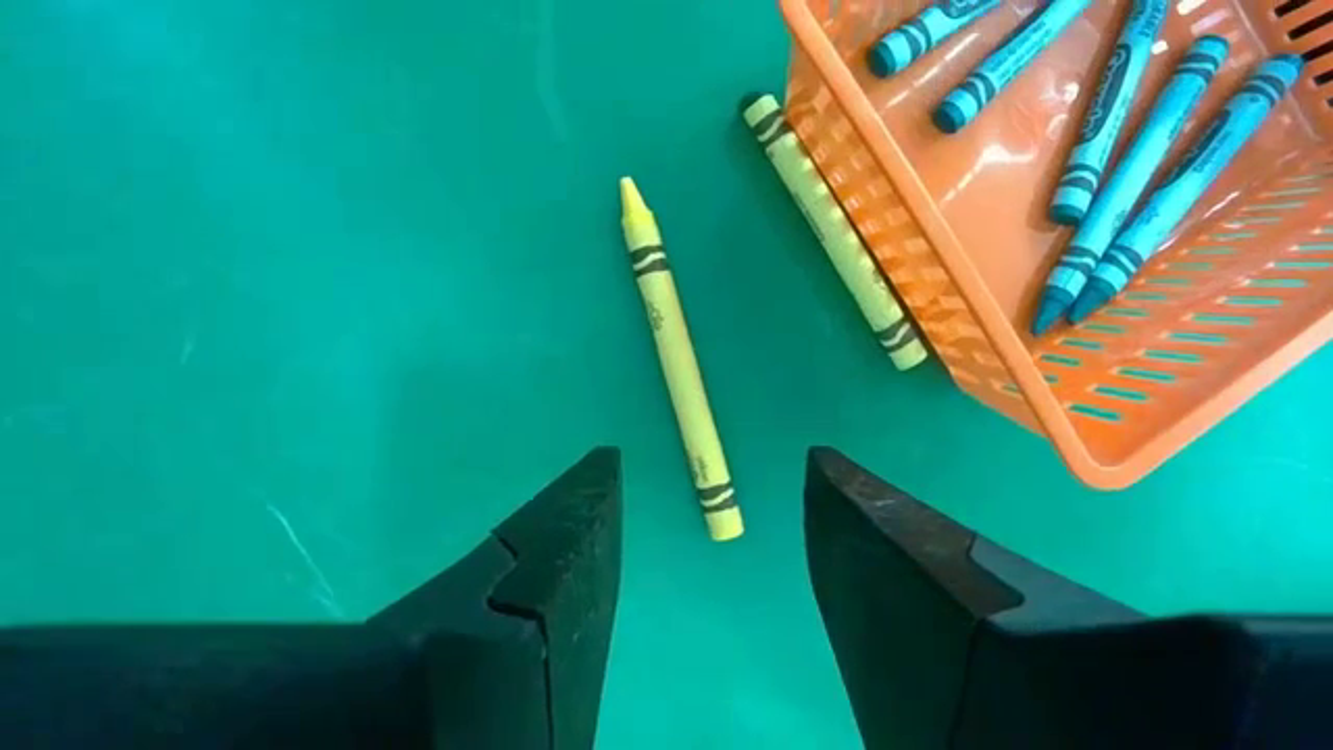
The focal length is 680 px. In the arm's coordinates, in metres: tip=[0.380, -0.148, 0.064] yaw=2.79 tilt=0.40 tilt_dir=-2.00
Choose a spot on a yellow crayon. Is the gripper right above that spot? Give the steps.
Yellow crayon: at (711, 471)
Going straight down, the gripper lands at: (695, 455)
Gap right in the image ≈ 0.004 m
Gap up in the image ≈ -0.004 m
Image right, in the arm's axes = (cos(yaw), sin(yaw)) = (cos(2.79), sin(2.79)) = (-0.939, 0.344)
Image up, in the arm's axes = (-sin(yaw), cos(yaw)) = (-0.344, -0.939)
Move = gap right · image right + gap up · image up = 0.004 · (-0.939, 0.344) + (-0.004) · (-0.344, -0.939) = (-0.002, 0.005) m
New position = tip + move = (0.380, -0.148) + (-0.002, 0.005) = (0.378, -0.143) m
Length of the move = √((-0.002)² + 0.005²) = 0.005 m
Lined up (within 0.02 m)? 0.005 < 0.02, so yes
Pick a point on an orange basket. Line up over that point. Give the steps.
Orange basket: at (1121, 384)
Going straight down, the gripper lands at: (695, 455)
Gap right in the image ≈ 0.088 m
Gap up in the image ≈ 0.018 m
Image right, in the arm's axes = (cos(yaw), sin(yaw)) = (cos(2.79), sin(2.79)) = (-0.939, 0.344)
Image up, in the arm's axes = (-sin(yaw), cos(yaw)) = (-0.344, -0.939)
Move = gap right · image right + gap up · image up = 0.088 · (-0.939, 0.344) + 0.018 · (-0.344, -0.939) = (-0.089, 0.013) m
New position = tip + move = (0.380, -0.148) + (-0.089, 0.013) = (0.291, -0.135) m
Length of the move = √((-0.089)² + 0.013²) = 0.090 m
Lined up already (within 0.02 m)? 0.090 ≥ 0.02, so no
